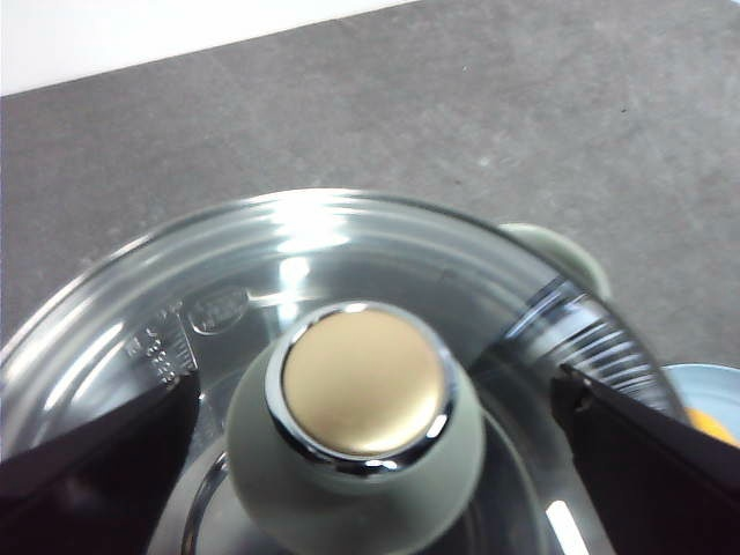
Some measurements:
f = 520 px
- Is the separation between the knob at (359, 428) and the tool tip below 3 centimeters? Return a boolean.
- True
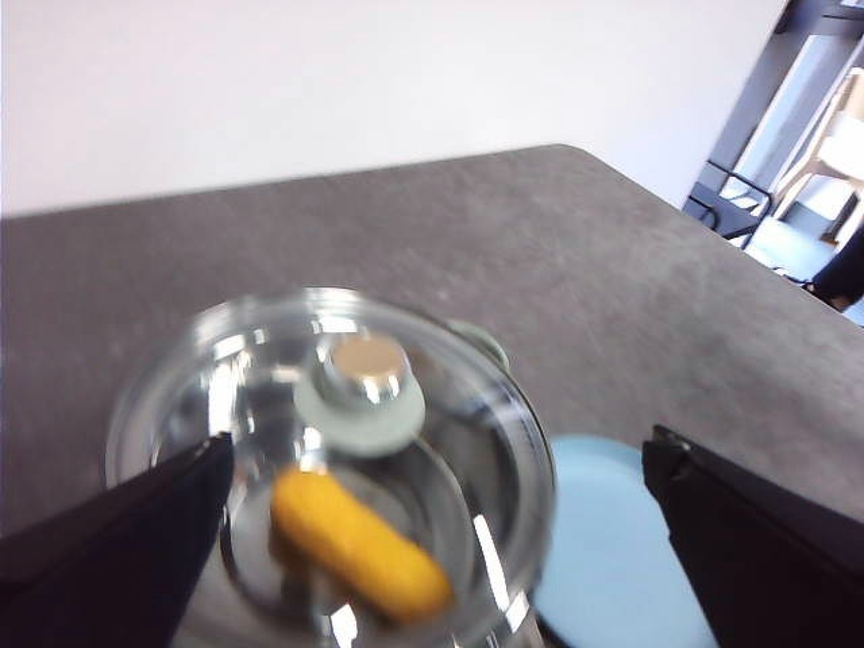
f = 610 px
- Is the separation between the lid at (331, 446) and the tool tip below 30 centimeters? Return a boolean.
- True
